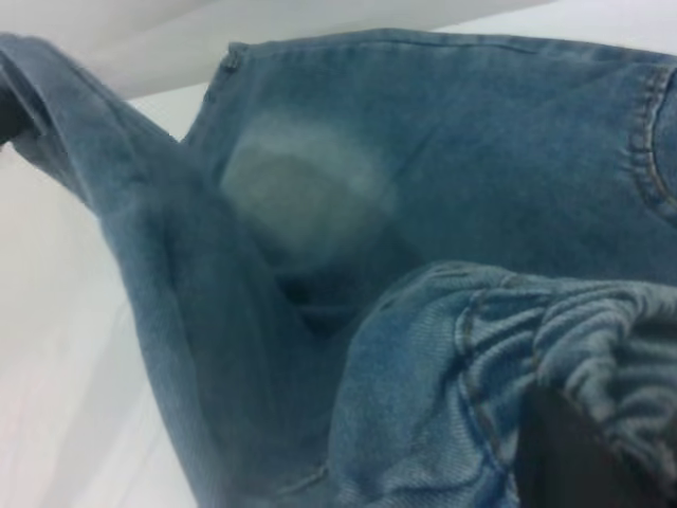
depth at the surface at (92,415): 53.8 centimeters
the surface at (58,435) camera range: 56.1 centimeters
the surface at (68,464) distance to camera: 53.9 centimeters
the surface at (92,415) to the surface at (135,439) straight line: 7.0 centimeters
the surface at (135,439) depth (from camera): 49.0 centimeters
